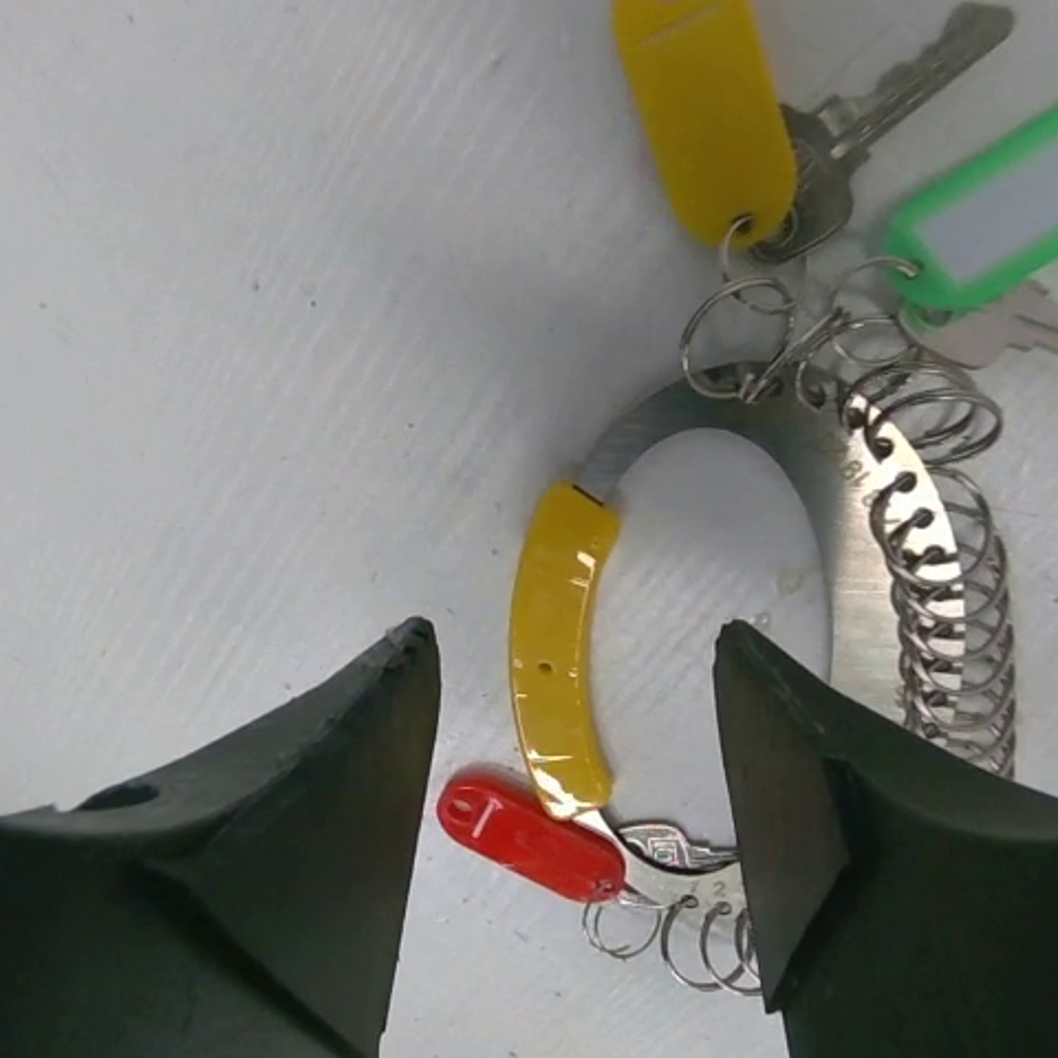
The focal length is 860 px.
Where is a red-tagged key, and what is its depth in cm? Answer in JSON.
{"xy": [527, 834], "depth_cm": 20.5}
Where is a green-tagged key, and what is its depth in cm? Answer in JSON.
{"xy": [1034, 188], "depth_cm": 13.9}
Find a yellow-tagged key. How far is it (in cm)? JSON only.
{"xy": [704, 111], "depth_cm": 14.3}
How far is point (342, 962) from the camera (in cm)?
9.0
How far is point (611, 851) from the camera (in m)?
0.204
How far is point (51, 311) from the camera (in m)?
0.176
